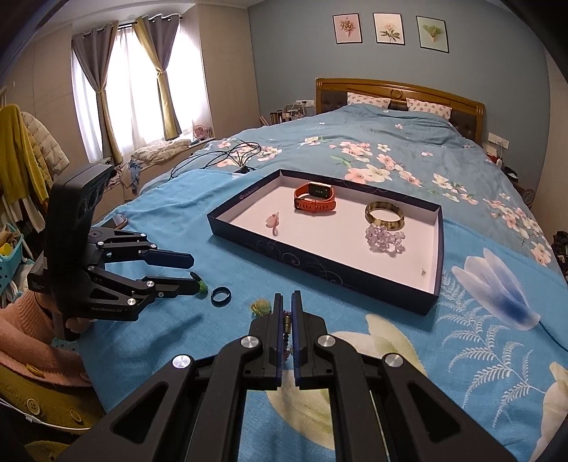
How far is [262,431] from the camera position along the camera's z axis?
11.5 cm

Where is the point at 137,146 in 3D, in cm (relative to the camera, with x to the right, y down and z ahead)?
(-167.1, -112.5, 186.8)

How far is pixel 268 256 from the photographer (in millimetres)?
259

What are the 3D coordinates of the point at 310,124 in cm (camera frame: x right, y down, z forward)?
(17.0, -83.5, 132.7)

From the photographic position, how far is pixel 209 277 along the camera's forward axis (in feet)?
0.80

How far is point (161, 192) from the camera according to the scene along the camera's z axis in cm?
46.7

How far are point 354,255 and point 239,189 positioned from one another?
0.878 ft

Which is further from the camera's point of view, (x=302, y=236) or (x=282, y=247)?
(x=302, y=236)

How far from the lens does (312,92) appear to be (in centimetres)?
208.2

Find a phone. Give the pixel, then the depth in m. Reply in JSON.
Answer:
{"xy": [117, 221], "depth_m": 0.370}

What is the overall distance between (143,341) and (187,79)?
9.391 ft

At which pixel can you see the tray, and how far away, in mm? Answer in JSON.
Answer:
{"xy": [249, 242], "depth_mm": 266}

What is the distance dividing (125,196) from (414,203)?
2239 mm

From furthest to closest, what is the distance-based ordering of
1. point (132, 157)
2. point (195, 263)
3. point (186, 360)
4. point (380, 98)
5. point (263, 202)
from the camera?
point (132, 157), point (380, 98), point (263, 202), point (195, 263), point (186, 360)

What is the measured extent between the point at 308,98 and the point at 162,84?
1748 mm

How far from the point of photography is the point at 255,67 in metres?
2.21

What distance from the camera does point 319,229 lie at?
0.29 metres

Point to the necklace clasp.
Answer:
[286,325]

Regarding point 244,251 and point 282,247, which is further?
point 244,251

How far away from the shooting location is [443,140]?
1.14m
